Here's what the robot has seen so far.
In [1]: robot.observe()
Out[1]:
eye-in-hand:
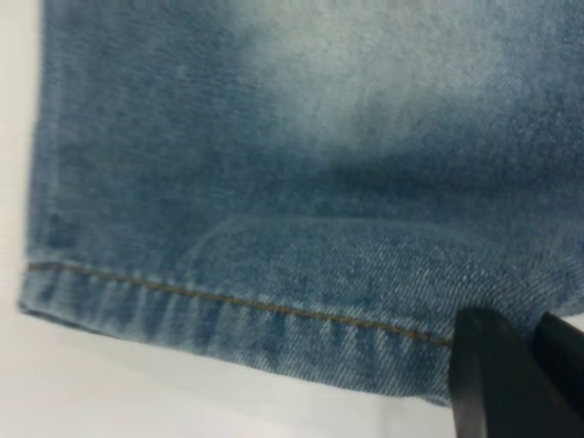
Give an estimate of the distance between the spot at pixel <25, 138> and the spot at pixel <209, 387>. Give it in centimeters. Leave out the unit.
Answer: 12.6
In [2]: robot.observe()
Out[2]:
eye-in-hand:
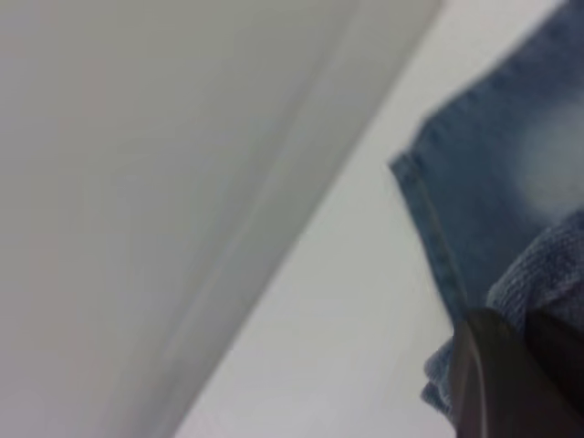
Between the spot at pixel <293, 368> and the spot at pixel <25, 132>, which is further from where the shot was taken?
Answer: spot at pixel <293, 368>
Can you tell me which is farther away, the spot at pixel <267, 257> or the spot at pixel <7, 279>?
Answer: spot at pixel <267, 257>
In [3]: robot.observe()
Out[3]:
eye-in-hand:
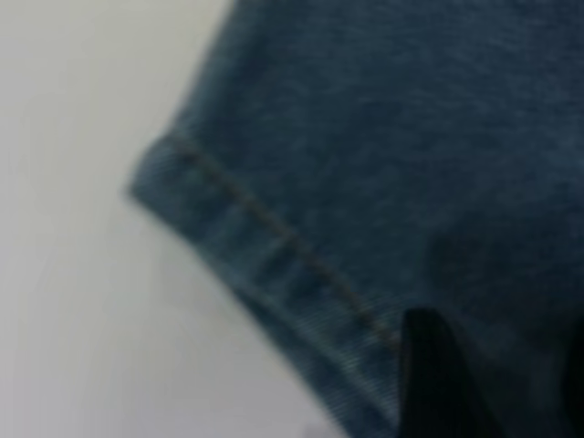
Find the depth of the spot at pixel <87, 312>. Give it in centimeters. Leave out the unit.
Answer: 17.5
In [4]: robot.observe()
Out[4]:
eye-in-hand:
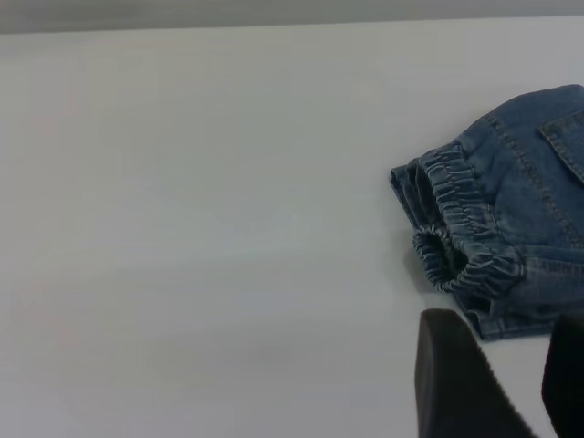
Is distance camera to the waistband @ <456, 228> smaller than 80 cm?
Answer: Yes
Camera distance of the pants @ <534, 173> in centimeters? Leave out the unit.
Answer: 47.5
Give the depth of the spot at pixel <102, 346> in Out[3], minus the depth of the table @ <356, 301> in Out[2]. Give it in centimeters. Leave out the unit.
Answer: -24.9
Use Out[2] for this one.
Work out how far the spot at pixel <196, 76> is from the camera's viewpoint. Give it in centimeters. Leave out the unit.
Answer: 42.3
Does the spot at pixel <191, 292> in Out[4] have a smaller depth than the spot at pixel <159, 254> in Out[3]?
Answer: No
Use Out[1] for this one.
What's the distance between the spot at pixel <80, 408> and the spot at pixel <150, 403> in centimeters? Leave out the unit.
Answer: 3.2
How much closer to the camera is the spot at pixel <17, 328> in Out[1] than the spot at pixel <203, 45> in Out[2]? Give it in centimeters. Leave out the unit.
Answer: 17.1
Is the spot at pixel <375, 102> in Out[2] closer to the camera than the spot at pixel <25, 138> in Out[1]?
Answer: No
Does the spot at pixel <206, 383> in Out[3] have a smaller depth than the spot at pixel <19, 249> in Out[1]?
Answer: Yes
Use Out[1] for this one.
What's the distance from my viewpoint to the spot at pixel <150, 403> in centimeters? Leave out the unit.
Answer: 23.9
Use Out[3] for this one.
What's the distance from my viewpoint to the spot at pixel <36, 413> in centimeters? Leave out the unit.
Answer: 17.9
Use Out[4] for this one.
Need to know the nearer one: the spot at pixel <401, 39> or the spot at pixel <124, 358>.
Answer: spot at pixel <124, 358>
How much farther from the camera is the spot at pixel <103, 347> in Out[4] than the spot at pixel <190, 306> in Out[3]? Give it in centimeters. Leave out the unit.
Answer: 28.2
